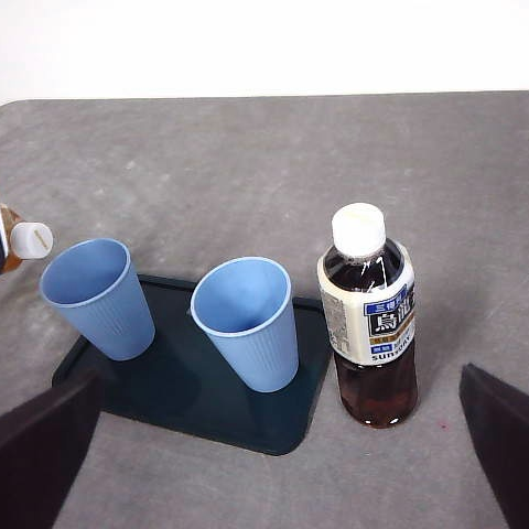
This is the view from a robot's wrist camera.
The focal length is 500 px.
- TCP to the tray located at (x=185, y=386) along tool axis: 29.3 cm
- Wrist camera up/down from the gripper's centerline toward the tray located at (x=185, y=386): Down
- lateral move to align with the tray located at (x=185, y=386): 9.1 cm to the left
